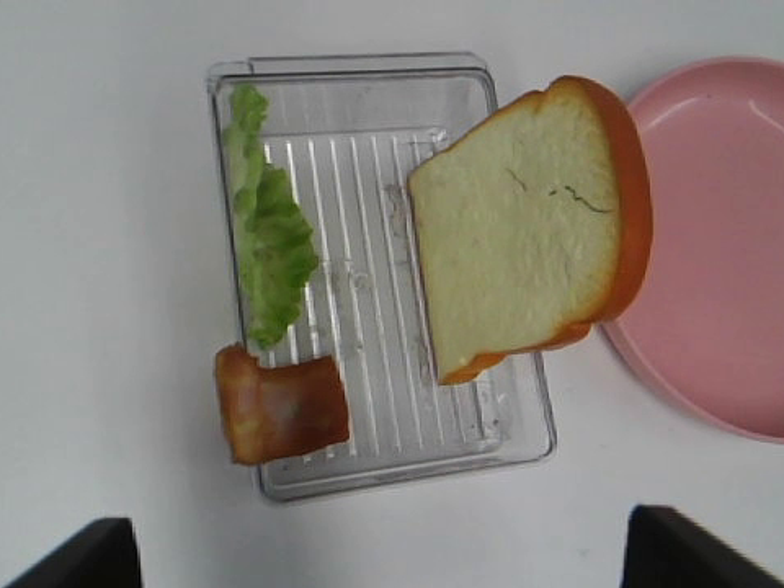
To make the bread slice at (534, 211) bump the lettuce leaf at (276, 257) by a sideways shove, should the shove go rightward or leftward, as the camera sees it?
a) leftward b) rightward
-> a
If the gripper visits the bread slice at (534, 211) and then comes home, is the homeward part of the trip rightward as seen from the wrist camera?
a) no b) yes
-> a
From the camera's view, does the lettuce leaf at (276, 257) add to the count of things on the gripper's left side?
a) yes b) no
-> a
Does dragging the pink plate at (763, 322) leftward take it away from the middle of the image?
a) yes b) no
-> b
